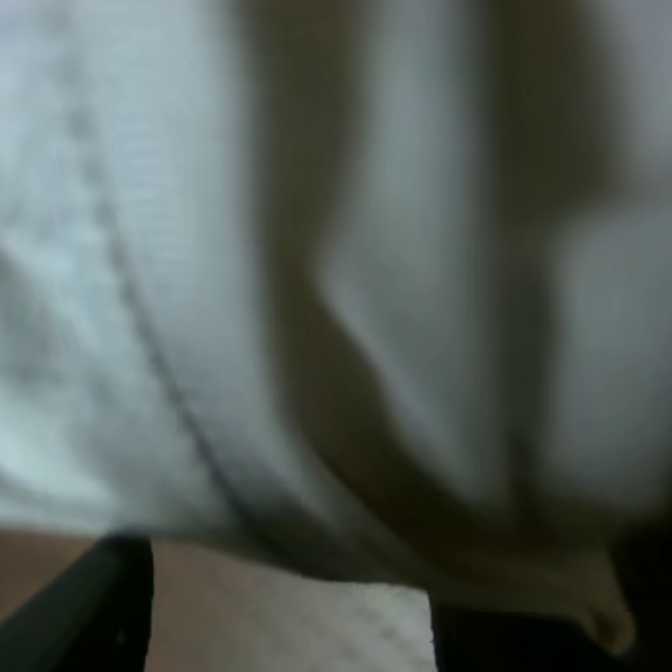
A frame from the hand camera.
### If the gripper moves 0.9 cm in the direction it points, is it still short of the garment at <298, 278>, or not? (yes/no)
yes

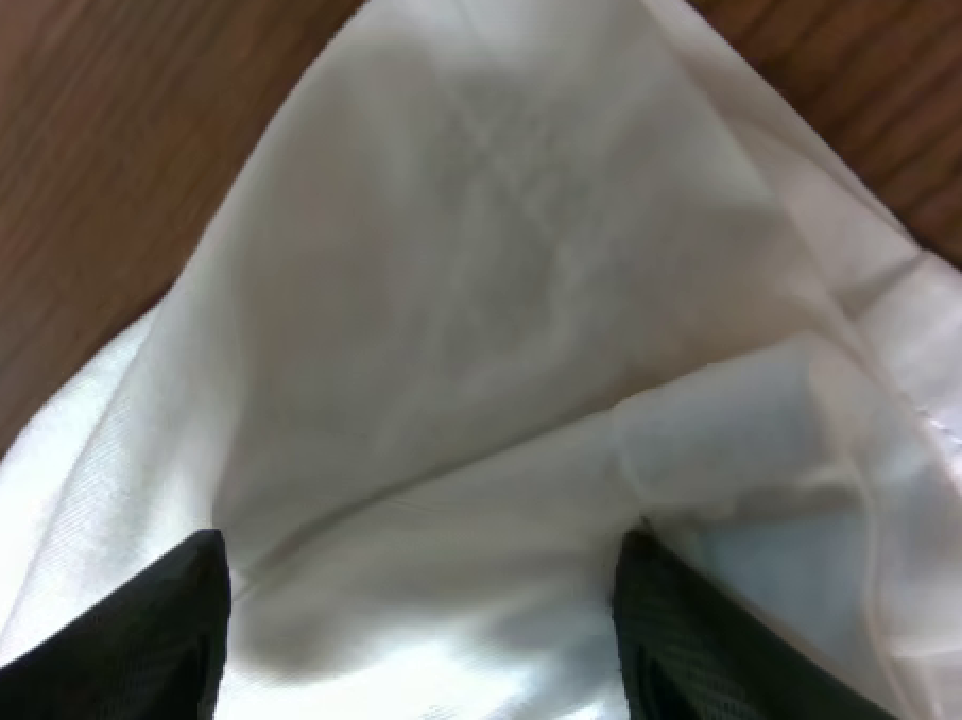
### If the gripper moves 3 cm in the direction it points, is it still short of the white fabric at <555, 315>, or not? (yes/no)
no

